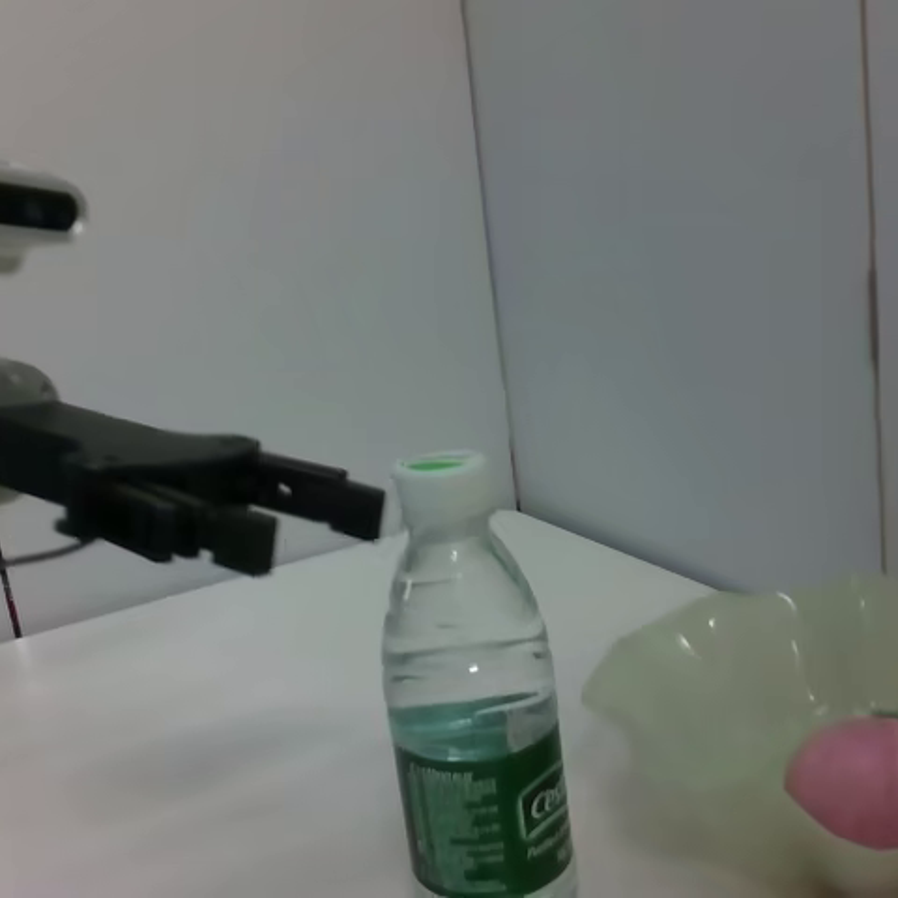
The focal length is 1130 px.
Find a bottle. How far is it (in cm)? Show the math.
Pixel: (477, 719)
Endpoints: (383, 690), (552, 671)
Size in the image = √((552 − 383)² + (690 − 671)²) = 170 px
True size ≈ 5.9 cm
Distance = focal length × true size / size in the image = 1130 × 5.9 / 170 = 39.2 cm
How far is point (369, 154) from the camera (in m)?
0.843
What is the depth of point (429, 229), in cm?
87.3
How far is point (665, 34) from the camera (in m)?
0.643
